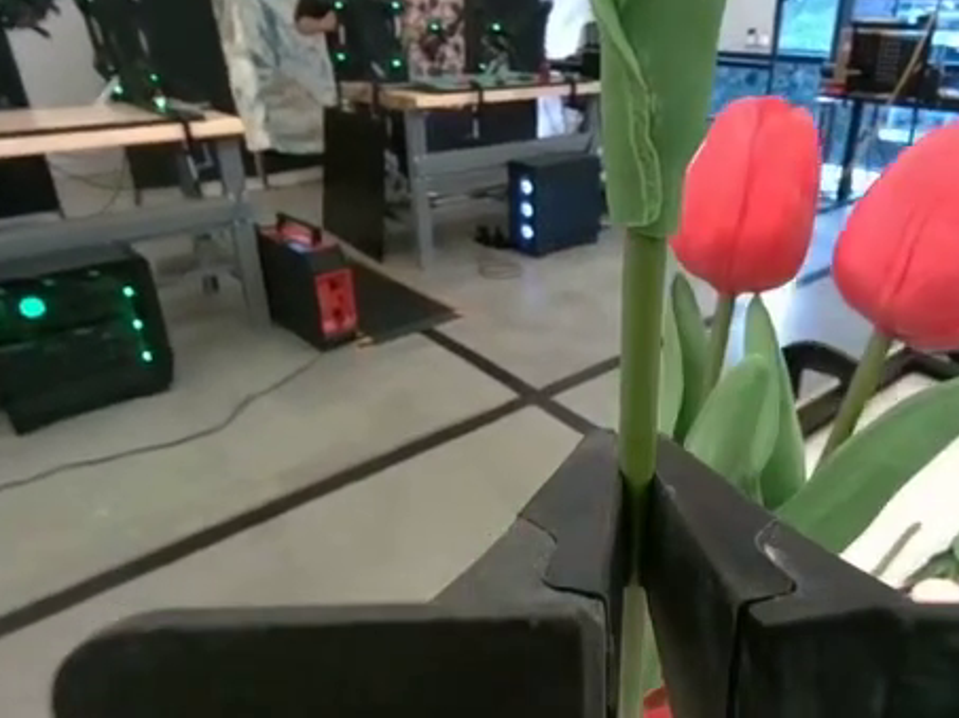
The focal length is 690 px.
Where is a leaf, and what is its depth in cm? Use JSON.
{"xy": [871, 467], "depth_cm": 14.2}
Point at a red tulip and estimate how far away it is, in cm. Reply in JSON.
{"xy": [750, 195], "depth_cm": 16.6}
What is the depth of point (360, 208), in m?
3.36
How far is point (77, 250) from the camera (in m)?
2.11
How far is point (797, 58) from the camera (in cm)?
448.0
